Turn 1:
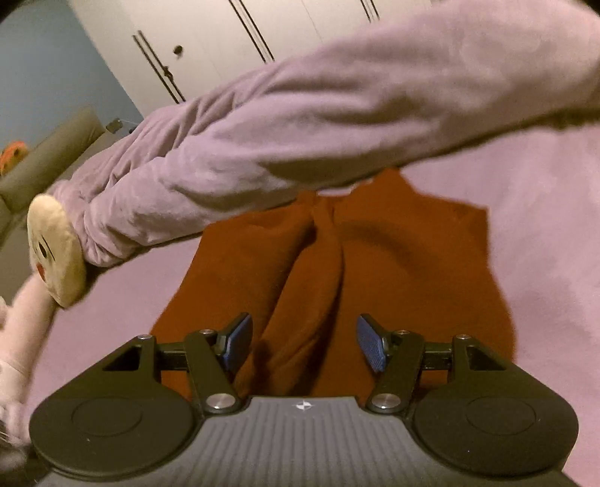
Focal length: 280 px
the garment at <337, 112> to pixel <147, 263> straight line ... 0.403 m
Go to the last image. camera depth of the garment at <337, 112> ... 0.306 m
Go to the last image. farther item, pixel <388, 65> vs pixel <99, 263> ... pixel <99, 263>
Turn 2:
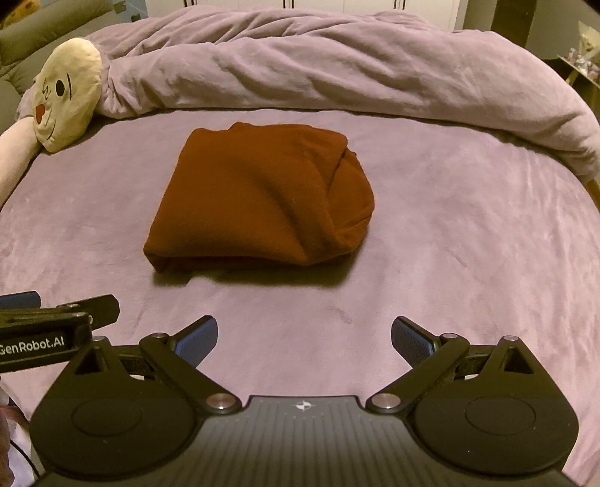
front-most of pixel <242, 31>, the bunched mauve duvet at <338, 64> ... the bunched mauve duvet at <338, 64>
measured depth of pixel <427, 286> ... 0.268 m
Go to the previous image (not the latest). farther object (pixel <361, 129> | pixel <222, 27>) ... pixel <222, 27>
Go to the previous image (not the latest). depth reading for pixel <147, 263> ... 0.453 m
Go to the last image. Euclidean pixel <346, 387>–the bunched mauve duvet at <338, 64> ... 0.508 m
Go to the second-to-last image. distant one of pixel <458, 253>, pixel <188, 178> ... pixel <188, 178>
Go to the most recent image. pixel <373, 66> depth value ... 0.419 m
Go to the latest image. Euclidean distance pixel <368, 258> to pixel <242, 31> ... 0.628 m
